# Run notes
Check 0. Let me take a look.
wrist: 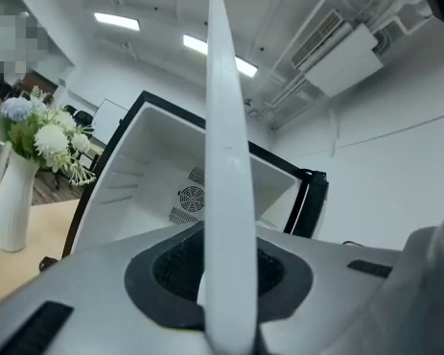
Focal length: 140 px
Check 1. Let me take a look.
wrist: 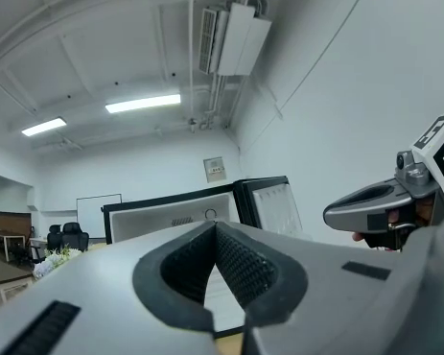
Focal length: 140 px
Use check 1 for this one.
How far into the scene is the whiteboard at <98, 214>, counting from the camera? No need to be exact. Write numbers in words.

two thousand four hundred seventy-three millimetres

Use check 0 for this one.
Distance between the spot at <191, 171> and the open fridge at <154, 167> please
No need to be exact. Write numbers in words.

one hundred twenty-two millimetres

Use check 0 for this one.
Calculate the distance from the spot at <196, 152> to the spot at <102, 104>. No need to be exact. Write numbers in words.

three thousand five hundred twenty millimetres

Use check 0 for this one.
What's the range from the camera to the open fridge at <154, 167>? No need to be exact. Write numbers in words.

four hundred thirty-six millimetres

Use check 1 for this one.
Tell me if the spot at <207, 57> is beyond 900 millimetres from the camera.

yes

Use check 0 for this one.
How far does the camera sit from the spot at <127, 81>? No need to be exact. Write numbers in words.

two thousand four hundred eighty-nine millimetres

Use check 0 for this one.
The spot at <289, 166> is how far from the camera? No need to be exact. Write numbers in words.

two hundred ninety-seven millimetres

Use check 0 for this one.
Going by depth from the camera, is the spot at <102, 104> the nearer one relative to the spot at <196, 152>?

no

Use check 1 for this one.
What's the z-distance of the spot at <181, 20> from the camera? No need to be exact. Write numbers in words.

one thousand two hundred eight millimetres

